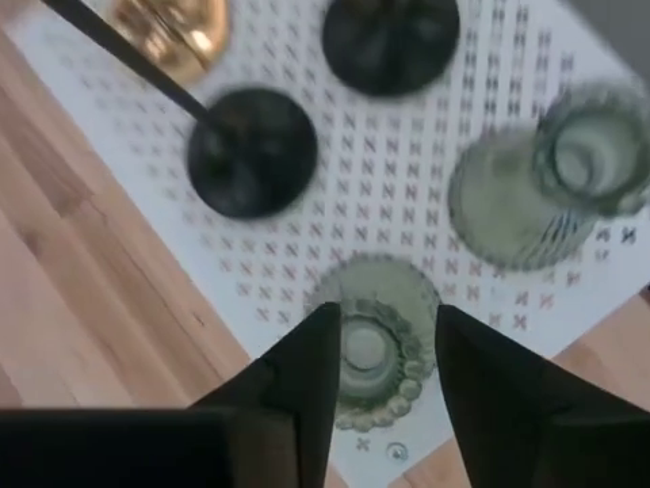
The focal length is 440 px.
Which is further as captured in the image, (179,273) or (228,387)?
(179,273)

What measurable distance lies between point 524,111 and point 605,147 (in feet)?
0.30

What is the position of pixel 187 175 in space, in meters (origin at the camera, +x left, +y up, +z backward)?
(0.071, 0.035, -0.233)

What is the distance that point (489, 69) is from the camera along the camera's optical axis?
0.21 meters

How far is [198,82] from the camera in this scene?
235mm

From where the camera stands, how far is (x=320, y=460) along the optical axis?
0.08m

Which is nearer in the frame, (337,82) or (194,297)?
(337,82)

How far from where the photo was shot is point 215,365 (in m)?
0.39

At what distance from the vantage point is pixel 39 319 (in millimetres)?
420

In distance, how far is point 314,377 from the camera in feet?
0.23

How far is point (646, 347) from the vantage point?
32.5 cm

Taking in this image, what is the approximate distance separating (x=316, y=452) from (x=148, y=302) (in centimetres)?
36.4

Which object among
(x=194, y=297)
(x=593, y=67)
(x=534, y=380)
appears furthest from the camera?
(x=194, y=297)

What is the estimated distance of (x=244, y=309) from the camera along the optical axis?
225 mm

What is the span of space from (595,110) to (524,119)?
0.278 feet

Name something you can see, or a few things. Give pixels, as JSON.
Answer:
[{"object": "grey-green glass candle holder", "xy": [373, 340]}]

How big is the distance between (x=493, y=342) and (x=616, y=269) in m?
0.15

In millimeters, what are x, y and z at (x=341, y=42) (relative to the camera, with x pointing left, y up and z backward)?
(-9, 98, -216)
